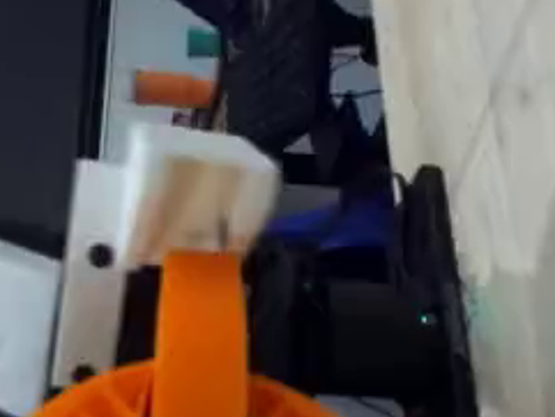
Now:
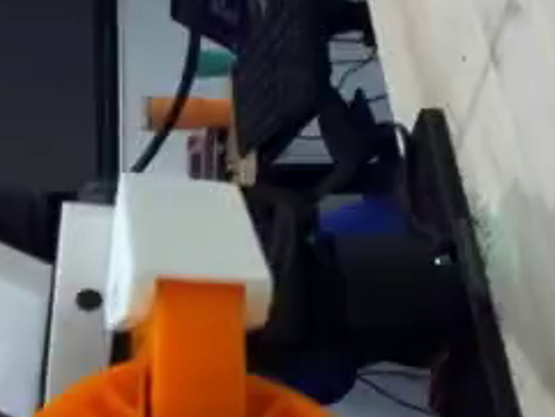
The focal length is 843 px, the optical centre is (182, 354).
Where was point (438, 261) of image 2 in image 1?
[424, 319]
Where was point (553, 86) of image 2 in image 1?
[553, 181]
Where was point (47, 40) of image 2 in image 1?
out of view
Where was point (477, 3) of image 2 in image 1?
[488, 77]
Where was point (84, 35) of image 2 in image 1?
out of view
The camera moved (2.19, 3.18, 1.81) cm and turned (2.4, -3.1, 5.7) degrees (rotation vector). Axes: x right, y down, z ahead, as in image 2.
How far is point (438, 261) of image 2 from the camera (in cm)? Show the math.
Same point in image 1: (424, 319)
Lens distortion: small
Corrected for the turn = (424, 319) rotated by (-2.4, 3.1, -5.7) degrees = (471, 327)
Parallax in y = 327 - 261 = 66 px
Pixels from centre = 327 - 354 = -27 px
Depth = (focal length × move down - pixels from centre × move ahead) / parallax = (843 × 3.18 - (-27) × 1.81) / 66 = (2680.74 - (-48.87)) / 66 = 2729.61 / 66 = 41.4 cm
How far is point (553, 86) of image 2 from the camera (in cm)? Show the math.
Same point in image 1: (553, 181)
Lens distortion: small
Corrected for the turn = (553, 181) rotated by (-2.4, 3.1, -5.7) degrees = (587, 175)
Parallax in y = 175 - 86 = 89 px
Pixels from centre = 175 - 354 = -179 px
Depth = (focal length × move down - pixels from centre × move ahead) / parallax = (843 × 3.18 - (-179) × 1.81) / 89 = (2680.74 - (-323.99)) / 89 = 3004.73 / 89 = 33.8 cm
